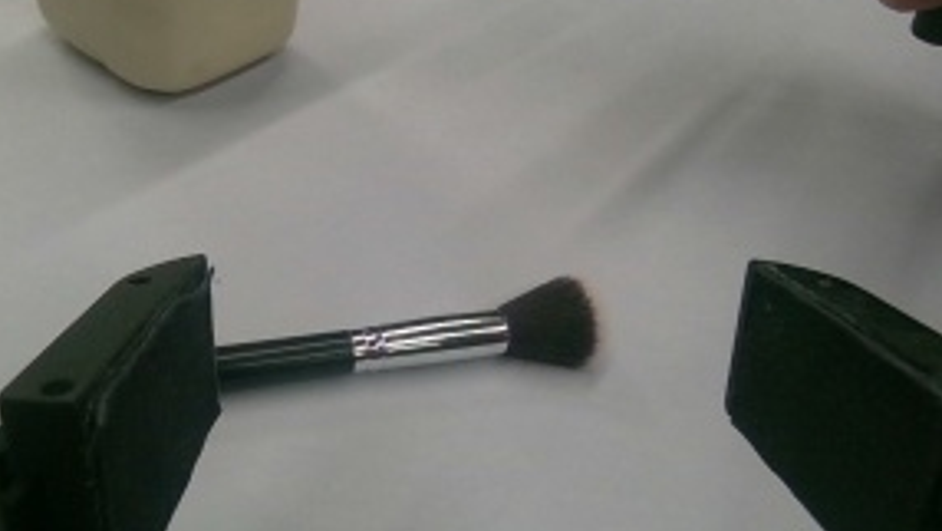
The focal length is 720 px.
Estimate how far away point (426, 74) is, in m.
0.31
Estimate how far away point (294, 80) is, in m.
0.29
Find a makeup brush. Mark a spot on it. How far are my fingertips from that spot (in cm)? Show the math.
Where the fingertips would meet: at (465, 306), depth: about 11.2 cm
Makeup brush: at (538, 328), depth: about 20.8 cm
Forward = object depth - fingertip depth = 20.8 - 11.2 = 9.6 cm
Right of the fingertips: about 3.0 cm
Down from the fingertips: about 0.8 cm
Straight-line distance = sqrt(forward^2 + right^2 + down^2) = sqrt(9.6^2 + 3.0^2 + 0.8^2) = 10.1 cm
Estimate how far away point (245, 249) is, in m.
0.23
